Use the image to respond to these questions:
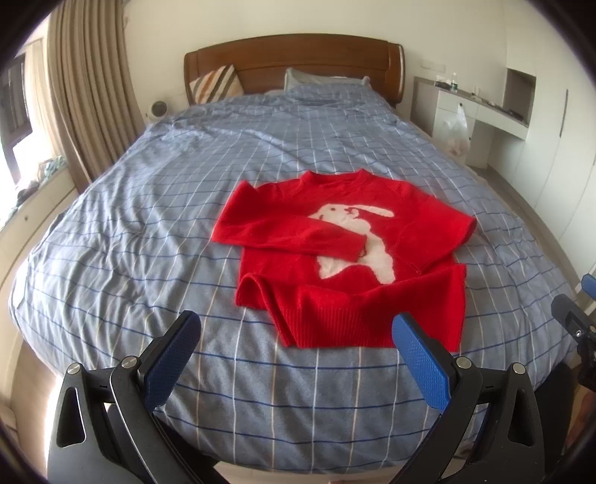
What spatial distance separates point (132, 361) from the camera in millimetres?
63

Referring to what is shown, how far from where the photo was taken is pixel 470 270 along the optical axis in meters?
0.314

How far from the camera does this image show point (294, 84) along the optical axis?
4.356ft

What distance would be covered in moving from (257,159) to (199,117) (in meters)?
0.760

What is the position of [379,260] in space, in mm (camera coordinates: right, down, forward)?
(127, 21, 329)

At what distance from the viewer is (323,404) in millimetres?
218

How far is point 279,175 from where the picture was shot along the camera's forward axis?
0.551m

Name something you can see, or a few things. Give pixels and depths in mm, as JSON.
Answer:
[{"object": "red sweater", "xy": [335, 261], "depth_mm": 332}, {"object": "blue checked bed", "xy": [149, 194], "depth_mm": 514}]

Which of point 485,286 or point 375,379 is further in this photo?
point 485,286

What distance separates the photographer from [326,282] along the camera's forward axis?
1.000 feet

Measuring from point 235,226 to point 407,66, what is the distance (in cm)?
212.8

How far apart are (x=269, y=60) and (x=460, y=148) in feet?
5.467

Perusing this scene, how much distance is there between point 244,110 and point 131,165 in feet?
2.327

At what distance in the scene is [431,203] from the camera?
0.406m

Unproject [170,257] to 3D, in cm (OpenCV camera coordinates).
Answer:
(-21.7, 1.8, 36.1)

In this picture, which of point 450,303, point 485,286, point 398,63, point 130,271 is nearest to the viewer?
point 450,303

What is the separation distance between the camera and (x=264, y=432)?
20.5cm
